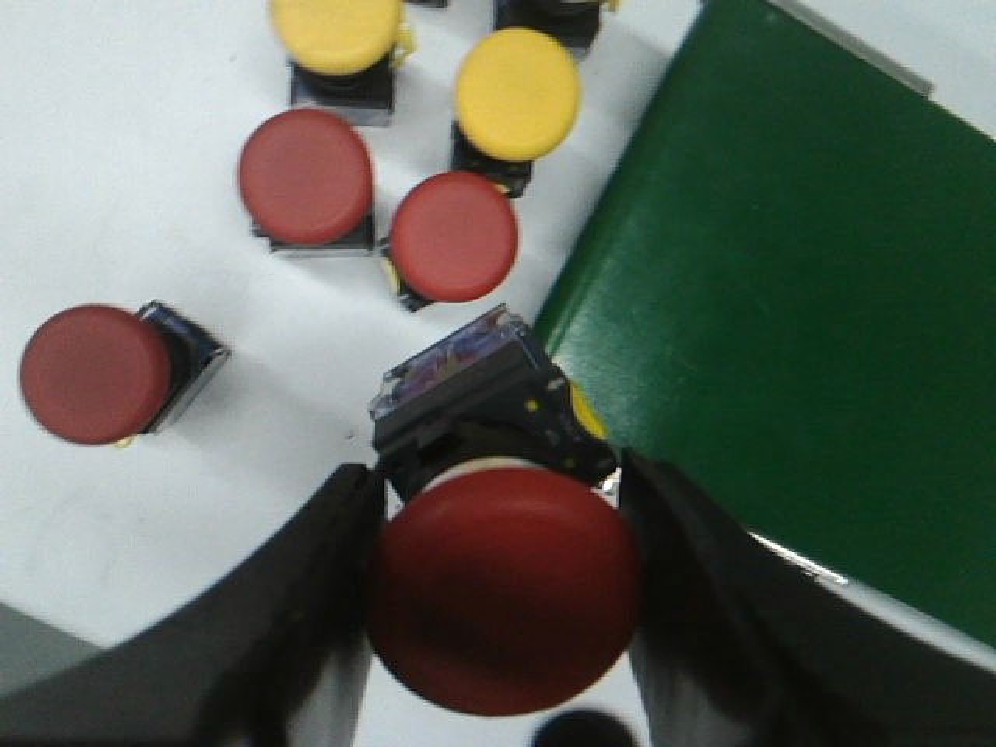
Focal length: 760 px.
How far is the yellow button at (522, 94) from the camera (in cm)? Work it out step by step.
Physical size ≈ 3.7 cm
Opposite edges: (456, 94), (579, 94)
Size in pixels = 579 − 456 = 123 px
Depth = focal length × physical size / size in pixels = 760 × 3.7 / 123 = 22.9 cm
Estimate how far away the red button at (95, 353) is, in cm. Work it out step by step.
Physical size ≈ 3.8 cm
Opposite edges: (95, 305), (95, 442)
Size in pixels = 442 − 305 = 137 px
Depth = focal length × physical size / size in pixels = 760 × 3.8 / 137 = 21.1 cm
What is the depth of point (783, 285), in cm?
24.7
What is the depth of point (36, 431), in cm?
28.1
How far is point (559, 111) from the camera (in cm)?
23.1
